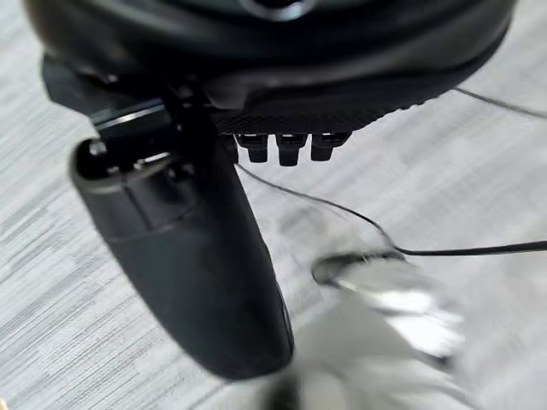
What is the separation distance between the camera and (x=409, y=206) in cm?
60.5

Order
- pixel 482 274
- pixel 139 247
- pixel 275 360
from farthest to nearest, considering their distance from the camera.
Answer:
1. pixel 482 274
2. pixel 275 360
3. pixel 139 247

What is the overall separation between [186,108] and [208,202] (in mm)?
23

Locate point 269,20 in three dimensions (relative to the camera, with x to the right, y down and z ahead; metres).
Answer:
(-0.001, -0.037, 0.050)

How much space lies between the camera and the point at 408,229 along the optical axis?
599mm

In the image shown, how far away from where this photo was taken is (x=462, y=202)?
596 mm

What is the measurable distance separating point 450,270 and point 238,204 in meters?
0.67

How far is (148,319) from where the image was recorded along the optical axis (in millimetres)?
667

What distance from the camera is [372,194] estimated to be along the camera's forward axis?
0.62m

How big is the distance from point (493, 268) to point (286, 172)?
1.710 feet

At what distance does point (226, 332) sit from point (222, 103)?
0.07 metres

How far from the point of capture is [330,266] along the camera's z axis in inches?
24.18

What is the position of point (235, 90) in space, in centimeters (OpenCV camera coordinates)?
(-0.9, -3.0, 6.3)

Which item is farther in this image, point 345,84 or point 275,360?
point 275,360

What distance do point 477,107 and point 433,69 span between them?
75.0 cm

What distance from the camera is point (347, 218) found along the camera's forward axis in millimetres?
627

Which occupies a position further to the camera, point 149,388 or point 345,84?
point 149,388

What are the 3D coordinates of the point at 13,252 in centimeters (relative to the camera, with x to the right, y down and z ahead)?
(-78.4, 11.8, 76.7)

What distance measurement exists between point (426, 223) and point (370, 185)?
0.502 feet

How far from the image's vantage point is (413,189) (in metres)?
0.61

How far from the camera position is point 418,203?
60.4cm

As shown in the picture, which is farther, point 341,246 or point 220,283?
point 341,246

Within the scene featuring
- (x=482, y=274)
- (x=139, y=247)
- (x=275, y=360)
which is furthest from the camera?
(x=482, y=274)
